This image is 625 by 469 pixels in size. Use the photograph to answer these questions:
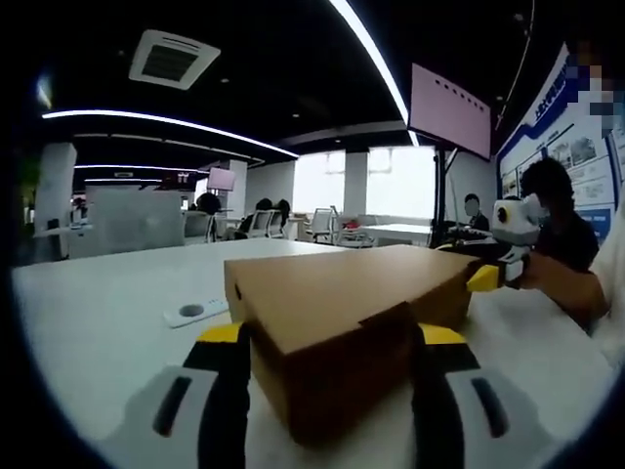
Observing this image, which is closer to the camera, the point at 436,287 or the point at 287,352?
the point at 287,352

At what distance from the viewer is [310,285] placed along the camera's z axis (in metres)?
0.14

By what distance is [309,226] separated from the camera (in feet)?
15.91

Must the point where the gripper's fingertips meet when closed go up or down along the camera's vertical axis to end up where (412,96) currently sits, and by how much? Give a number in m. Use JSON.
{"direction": "up", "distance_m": 0.643}

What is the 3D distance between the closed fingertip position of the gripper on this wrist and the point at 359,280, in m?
0.04

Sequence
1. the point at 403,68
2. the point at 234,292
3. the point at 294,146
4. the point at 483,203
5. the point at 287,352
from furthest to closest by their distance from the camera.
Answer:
1. the point at 294,146
2. the point at 483,203
3. the point at 403,68
4. the point at 234,292
5. the point at 287,352

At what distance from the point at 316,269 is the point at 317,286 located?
0.135 ft

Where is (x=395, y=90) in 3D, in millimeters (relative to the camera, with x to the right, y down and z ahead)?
(869, -1896, 2070)

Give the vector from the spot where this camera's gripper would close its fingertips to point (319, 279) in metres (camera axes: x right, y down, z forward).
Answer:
(-0.004, -0.018, 0.029)

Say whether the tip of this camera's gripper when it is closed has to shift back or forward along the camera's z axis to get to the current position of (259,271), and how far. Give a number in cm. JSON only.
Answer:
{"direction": "forward", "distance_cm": 3.5}

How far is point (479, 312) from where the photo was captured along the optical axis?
260mm

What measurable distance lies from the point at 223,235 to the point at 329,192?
3.08m

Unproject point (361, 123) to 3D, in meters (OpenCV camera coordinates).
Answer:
(0.730, -2.436, 3.921)

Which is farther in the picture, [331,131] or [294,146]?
[294,146]

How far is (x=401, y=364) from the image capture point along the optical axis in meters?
0.12

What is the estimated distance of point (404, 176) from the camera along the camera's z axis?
178.87 inches

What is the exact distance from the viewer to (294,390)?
0.233ft

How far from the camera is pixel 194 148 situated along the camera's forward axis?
13.690 feet

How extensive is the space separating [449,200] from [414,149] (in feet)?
4.98

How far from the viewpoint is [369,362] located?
97mm

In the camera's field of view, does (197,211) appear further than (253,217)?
No

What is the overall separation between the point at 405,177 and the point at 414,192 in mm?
434

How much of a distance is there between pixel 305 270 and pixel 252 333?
0.259 ft

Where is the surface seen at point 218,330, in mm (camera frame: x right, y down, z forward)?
(-60, 51, 92)

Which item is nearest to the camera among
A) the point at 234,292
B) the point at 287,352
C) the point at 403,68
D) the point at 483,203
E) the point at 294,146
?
the point at 287,352

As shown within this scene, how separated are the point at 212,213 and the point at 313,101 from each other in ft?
8.16

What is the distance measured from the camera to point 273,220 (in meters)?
3.35
